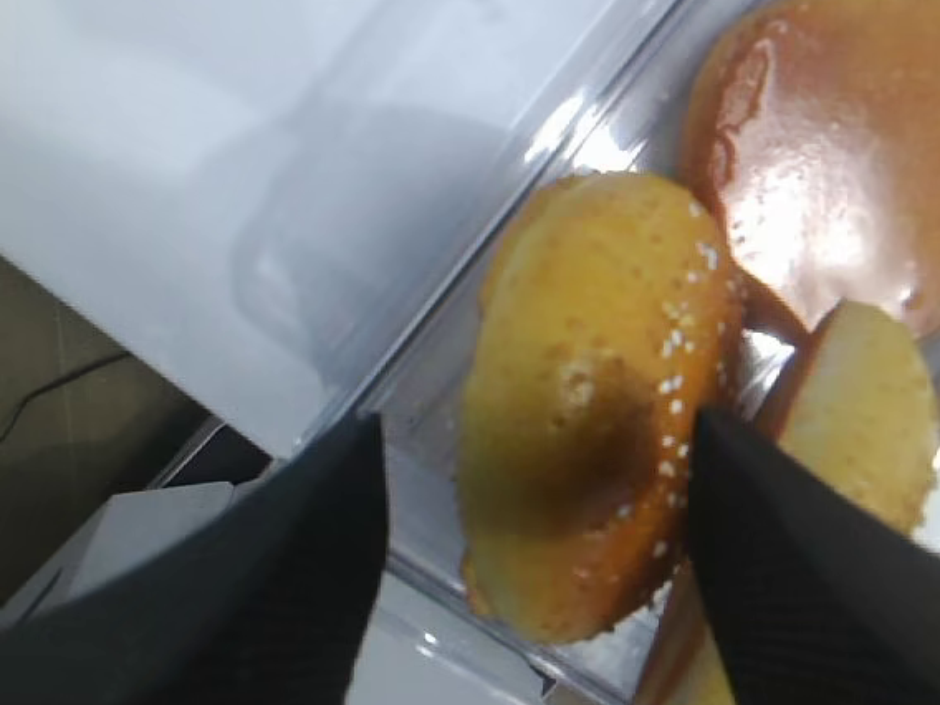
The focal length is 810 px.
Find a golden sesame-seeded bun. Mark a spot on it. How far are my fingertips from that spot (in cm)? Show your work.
Where the fingertips would meet: pixel (538, 498), depth ~ 12.1 cm
Golden sesame-seeded bun: pixel (613, 308), depth ~ 12.2 cm
Forward = object depth - fingertip depth = 12.2 - 12.1 = 0.1 cm
Right of the fingertips ~ 1.1 cm
Down from the fingertips ~ -2.8 cm
Straight-line distance = sqrt(forward**2 + right**2 + down**2) = sqrt(0.1**2 + 1.1**2 + (-2.8)**2) = 3.0 cm
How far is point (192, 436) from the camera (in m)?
1.011
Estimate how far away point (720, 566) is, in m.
0.106
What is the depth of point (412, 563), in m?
0.202
